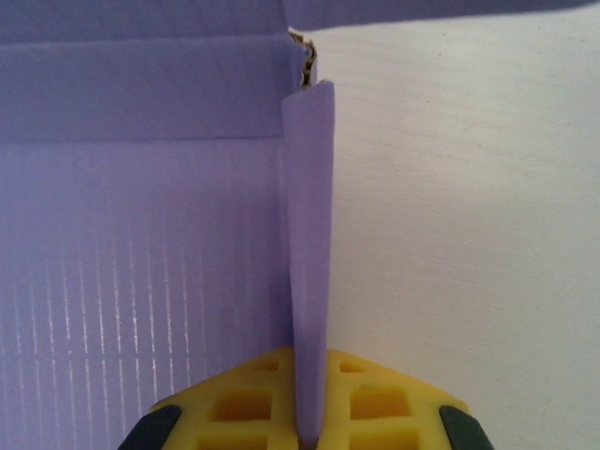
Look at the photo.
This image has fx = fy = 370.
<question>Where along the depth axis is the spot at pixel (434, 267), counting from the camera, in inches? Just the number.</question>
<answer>3.8</answer>
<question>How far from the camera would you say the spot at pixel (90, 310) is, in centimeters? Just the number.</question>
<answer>10.5</answer>
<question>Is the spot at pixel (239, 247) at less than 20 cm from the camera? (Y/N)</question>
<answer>Y.</answer>
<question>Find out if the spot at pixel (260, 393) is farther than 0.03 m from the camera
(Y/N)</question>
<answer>Y.</answer>
